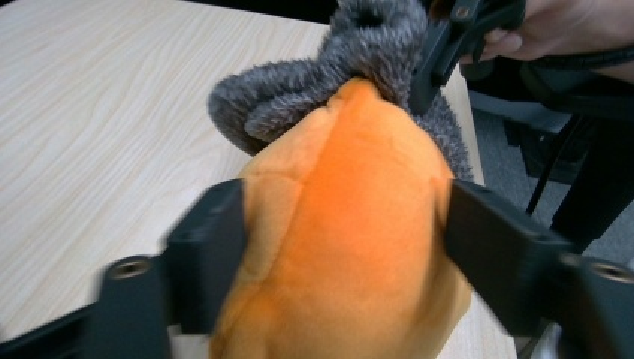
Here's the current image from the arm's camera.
Depth-wise, which is further back, the point at <613, 174> or the point at <20, 160>? Reply in plain English. The point at <613, 174> sits farther back.
Camera-to-point at <20, 201> range in cm? Reply in plain English. Somewhere near 23.2 centimeters.
What's the range from the camera to the point at <398, 295> in cm? Reply in plain English. About 9.1 centimeters from the camera.
Check whether the distance from the camera to the point at <151, 126> is below 60 centimeters. yes
